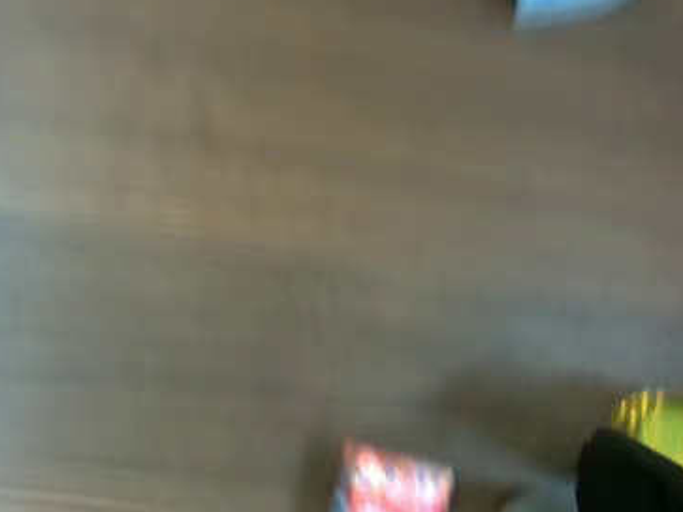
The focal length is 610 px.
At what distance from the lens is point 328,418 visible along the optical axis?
333 millimetres

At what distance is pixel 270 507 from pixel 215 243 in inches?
5.57

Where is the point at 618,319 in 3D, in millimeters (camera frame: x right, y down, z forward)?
(167, 38, 395)

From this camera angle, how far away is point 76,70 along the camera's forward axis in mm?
312

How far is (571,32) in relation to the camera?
0.409 meters

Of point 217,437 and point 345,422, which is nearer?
point 217,437

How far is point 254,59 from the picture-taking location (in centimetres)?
34.3

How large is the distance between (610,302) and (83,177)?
1.043 feet

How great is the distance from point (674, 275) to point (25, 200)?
0.390m

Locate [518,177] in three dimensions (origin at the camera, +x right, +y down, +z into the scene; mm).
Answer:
(106, -47, 385)

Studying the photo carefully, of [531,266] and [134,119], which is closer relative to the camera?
[134,119]

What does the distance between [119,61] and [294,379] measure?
0.647 ft

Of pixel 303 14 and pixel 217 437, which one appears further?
pixel 303 14

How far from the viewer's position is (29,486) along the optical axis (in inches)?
11.15

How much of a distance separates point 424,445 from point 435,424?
0.51 inches

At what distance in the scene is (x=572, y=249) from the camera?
0.391m

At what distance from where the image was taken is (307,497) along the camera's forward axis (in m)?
0.325

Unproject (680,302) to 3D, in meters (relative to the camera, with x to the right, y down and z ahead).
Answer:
(0.211, 0.029, 0.410)

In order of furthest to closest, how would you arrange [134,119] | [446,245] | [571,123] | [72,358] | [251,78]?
[571,123] > [446,245] > [251,78] > [134,119] > [72,358]

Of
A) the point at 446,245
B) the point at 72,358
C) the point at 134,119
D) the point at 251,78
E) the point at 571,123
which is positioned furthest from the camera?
the point at 571,123

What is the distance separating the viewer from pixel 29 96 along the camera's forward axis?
11.92 inches

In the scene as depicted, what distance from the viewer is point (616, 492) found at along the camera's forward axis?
88mm

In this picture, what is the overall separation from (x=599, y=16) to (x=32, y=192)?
368 millimetres
